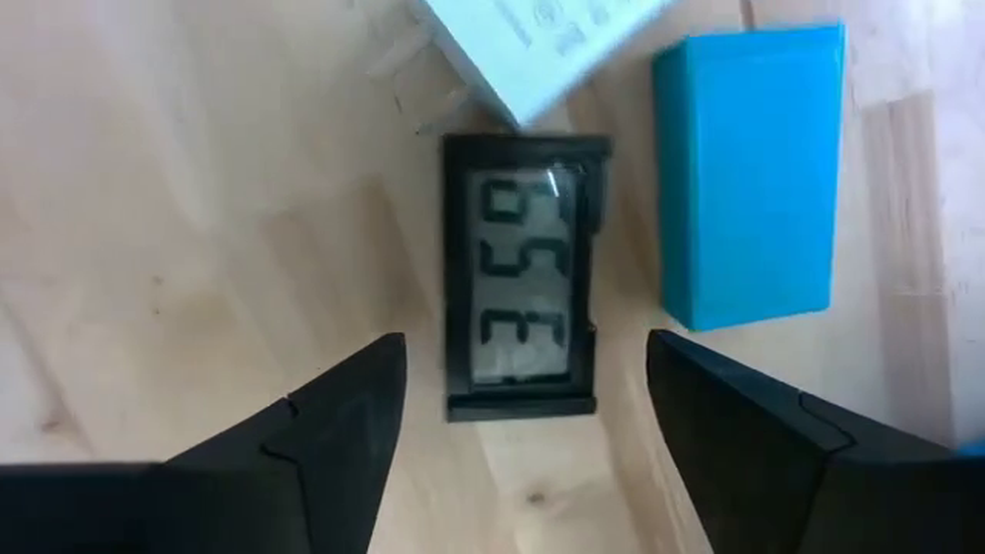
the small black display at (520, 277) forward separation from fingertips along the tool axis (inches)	0.3
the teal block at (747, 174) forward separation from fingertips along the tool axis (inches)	0.4
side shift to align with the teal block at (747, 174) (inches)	right 1.7
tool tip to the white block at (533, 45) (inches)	2.5
